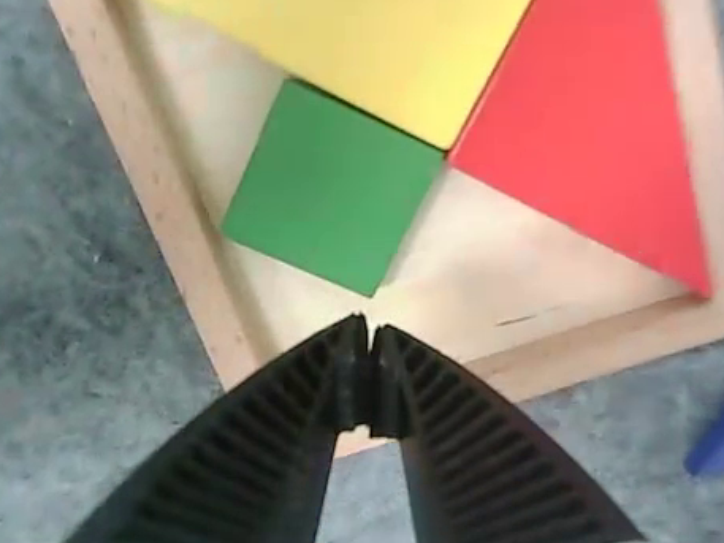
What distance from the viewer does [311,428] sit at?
0.342 ft

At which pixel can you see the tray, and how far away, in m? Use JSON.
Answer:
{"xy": [141, 190], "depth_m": 0.149}

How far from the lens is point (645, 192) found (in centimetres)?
14.9

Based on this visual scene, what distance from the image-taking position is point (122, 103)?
0.144 meters

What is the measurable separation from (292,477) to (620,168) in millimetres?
95

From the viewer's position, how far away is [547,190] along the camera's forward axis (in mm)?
149

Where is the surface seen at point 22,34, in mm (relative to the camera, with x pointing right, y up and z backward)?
(-68, 48, -149)

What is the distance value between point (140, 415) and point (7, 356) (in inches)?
1.27

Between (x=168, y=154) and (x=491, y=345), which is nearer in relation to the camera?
(x=168, y=154)

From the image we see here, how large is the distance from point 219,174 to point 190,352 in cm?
4.4

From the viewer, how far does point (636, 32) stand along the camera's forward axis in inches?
5.39

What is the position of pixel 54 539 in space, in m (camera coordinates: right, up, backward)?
(-0.076, -0.066, -0.189)

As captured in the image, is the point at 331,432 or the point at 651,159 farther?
the point at 651,159

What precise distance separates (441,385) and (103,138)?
9.2 centimetres

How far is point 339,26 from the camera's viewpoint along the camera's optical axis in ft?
0.448

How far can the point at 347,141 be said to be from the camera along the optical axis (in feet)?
0.474

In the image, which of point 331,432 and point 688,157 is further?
point 688,157

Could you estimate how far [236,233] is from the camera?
0.496ft
